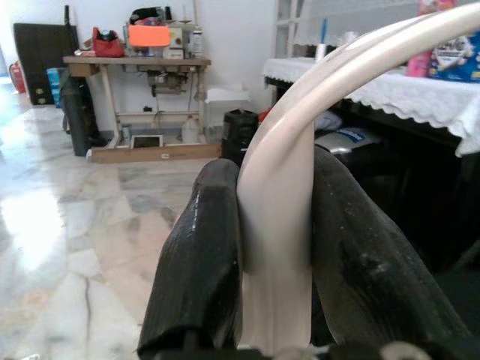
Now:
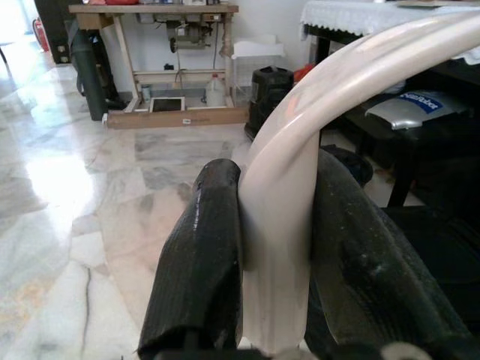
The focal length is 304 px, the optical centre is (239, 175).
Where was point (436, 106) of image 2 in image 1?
[360, 138]
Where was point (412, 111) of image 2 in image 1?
[344, 141]
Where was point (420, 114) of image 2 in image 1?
[349, 143]
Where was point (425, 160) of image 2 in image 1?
[356, 177]
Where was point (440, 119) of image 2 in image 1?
[364, 147]
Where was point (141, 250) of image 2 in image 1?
[132, 261]
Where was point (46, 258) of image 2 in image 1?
[45, 271]
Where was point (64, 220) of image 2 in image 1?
[58, 240]
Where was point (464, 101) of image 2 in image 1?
[381, 135]
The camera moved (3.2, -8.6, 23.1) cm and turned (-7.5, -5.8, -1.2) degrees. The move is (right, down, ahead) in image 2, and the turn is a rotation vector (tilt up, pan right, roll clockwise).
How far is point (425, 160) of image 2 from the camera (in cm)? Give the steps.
Match in image 1: (356, 177)
Lens distortion: small
Without the rotation = (356, 177) rotated by (7.5, 5.8, 1.2) degrees = (394, 139)
Shift in x = 394 − 425 = -31 px
Pixels from centre = 394 − 239 = 155 px
Depth = (focal length × move right − pixels from centre × move ahead) / shift = (304 × 3.2 − 155 × 23.1) / (-31) = (972.8 − 3580.5) / (-31) = -2607.7 / (-31) = 84.1 cm
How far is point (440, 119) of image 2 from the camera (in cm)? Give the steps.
Match in image 1: (364, 147)
Lens distortion: small
Without the rotation = (364, 147) rotated by (7.5, 5.8, 1.2) degrees = (406, 107)
Shift in x = 406 − 440 = -34 px
Pixels from centre = 406 − 239 = 167 px
Depth = (focal length × move right − pixels from centre × move ahead) / shift = (304 × 3.2 − 167 × 23.1) / (-34) = (972.8 − 3857.7) / (-34) = -2884.9 / (-34) = 84.9 cm
